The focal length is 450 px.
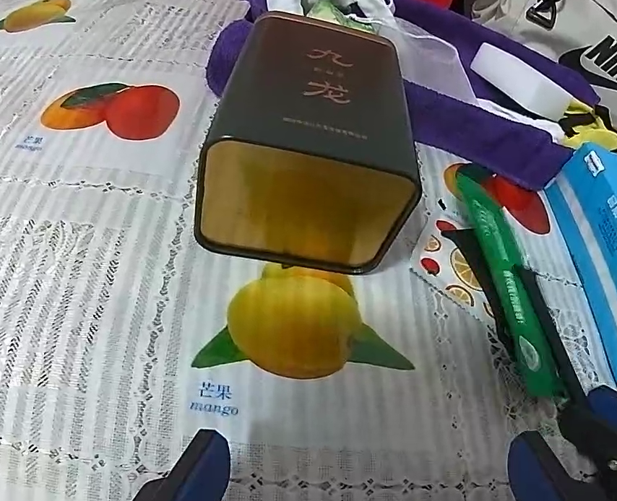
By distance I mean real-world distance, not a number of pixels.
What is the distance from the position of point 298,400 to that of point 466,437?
0.071m

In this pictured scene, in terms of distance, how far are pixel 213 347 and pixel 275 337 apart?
0.025 metres

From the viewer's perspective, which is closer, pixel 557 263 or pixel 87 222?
pixel 87 222

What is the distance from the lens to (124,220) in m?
0.188

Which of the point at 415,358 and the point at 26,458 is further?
the point at 415,358

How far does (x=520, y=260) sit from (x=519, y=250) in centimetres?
2.7

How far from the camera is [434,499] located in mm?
141

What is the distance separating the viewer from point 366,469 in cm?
14.4

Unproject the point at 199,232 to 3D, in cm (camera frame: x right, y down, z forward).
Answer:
(-4.5, -0.8, 18.0)

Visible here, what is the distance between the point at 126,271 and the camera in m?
0.173

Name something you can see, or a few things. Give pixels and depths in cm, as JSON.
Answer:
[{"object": "fruit-print tablecloth", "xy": [14, 267], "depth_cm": 16.0}, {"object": "Nike pouch", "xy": [593, 35], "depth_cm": 37.7}, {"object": "dark tin", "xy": [303, 136], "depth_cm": 15.1}]

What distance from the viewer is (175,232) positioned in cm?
19.0

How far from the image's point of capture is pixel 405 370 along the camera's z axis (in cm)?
17.5

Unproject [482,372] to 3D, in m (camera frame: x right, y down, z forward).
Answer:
(0.078, 0.054, 0.182)

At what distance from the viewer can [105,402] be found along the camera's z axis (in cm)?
13.7

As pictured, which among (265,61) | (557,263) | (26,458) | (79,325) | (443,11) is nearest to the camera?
(26,458)

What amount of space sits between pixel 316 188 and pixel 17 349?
0.128 m

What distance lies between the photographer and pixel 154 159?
214mm
